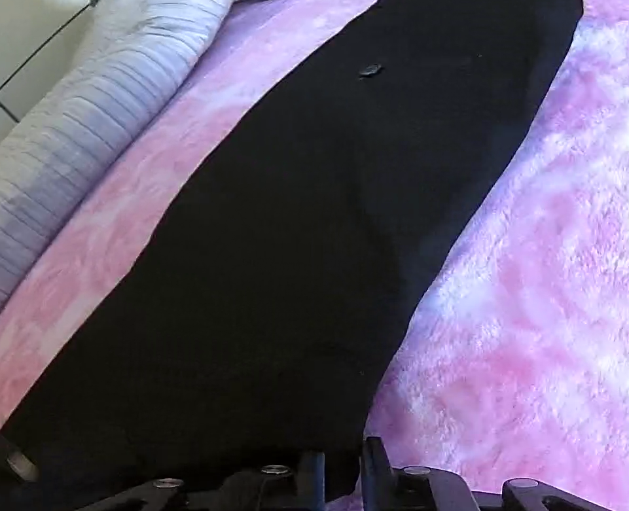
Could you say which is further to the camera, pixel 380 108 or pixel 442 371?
pixel 380 108

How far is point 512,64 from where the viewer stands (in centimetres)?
23.0

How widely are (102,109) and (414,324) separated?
0.550 meters

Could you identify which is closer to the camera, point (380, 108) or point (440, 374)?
point (440, 374)

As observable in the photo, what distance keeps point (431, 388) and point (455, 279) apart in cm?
4.6

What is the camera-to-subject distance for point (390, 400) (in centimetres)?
17.8

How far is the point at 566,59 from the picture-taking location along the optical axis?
0.870 ft

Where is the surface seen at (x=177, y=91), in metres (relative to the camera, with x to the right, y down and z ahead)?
(-0.199, -0.246, 0.678)

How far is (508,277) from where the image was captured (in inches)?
7.37

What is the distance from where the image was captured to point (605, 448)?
12.4 cm

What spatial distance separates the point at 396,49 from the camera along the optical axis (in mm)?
280

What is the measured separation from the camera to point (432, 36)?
0.269 metres

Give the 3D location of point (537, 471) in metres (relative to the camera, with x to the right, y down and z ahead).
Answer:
(0.071, 0.066, 0.133)

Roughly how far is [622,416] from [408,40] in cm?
23.9

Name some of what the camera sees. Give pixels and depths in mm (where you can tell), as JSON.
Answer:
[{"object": "black trousers", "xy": [320, 220]}, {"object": "striped grey duvet", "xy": [84, 128], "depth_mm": 567}]

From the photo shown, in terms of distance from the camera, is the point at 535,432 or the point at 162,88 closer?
the point at 535,432

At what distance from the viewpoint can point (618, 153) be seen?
19.6 cm

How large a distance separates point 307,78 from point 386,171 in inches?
4.88
